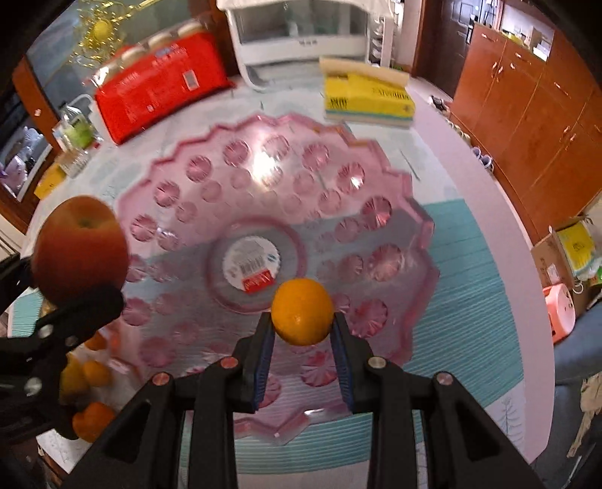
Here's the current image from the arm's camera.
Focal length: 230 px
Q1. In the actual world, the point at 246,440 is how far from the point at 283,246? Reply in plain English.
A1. Around 18.1 centimetres, point to point.

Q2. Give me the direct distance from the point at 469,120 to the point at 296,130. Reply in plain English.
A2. Around 199.4 centimetres.

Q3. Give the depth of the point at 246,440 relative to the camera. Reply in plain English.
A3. 14.5 centimetres, roughly.

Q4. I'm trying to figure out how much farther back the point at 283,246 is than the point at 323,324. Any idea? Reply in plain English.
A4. It's 10.9 centimetres deeper.

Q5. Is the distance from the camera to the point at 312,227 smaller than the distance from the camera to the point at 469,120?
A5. yes

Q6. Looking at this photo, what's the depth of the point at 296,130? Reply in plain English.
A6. 20.5 centimetres, roughly.

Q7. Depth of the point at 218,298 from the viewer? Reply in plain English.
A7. Close to 19.7 centimetres.

